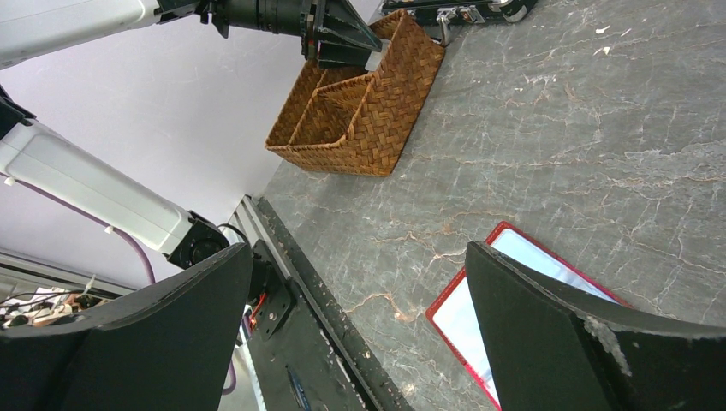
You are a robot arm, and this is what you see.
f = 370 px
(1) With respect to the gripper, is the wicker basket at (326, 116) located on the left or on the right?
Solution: left
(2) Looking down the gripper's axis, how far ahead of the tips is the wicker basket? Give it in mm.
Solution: 371
